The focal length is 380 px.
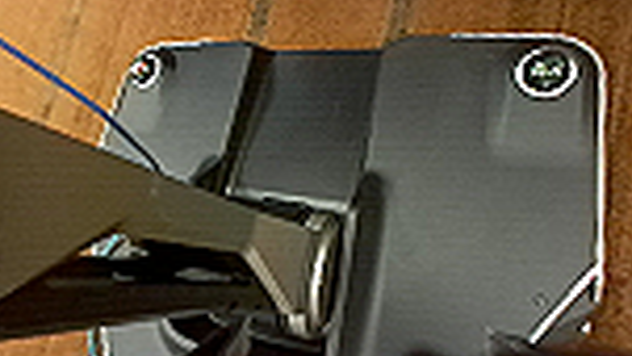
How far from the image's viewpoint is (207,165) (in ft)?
1.614

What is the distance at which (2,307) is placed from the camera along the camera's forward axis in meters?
0.143

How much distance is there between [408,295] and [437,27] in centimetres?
54.6

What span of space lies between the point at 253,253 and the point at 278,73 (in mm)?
319

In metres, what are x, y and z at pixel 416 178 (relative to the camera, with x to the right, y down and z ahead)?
(0.104, 0.000, 0.392)

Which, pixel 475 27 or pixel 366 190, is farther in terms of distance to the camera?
pixel 475 27

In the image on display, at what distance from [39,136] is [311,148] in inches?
13.36

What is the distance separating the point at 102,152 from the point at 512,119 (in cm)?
36.7

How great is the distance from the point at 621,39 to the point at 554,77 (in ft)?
1.182

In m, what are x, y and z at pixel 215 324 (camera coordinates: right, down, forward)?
(-0.117, 0.170, 0.439)

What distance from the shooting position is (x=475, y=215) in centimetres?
37.0

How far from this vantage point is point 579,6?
24.98 inches

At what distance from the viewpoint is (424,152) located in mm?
396

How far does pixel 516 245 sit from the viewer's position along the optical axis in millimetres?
356

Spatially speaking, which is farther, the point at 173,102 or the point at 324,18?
the point at 324,18

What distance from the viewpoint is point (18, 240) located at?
0.140 meters

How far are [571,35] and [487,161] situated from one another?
1.378ft

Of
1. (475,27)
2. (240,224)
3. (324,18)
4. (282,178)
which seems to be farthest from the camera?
(324,18)

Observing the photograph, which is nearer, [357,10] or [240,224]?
[240,224]

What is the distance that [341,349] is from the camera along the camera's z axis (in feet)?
1.190

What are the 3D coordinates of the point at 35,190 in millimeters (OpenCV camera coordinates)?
(-108, 5, 144)

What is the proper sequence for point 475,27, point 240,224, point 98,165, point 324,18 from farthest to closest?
1. point 324,18
2. point 475,27
3. point 240,224
4. point 98,165

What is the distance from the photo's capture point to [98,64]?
0.998 m
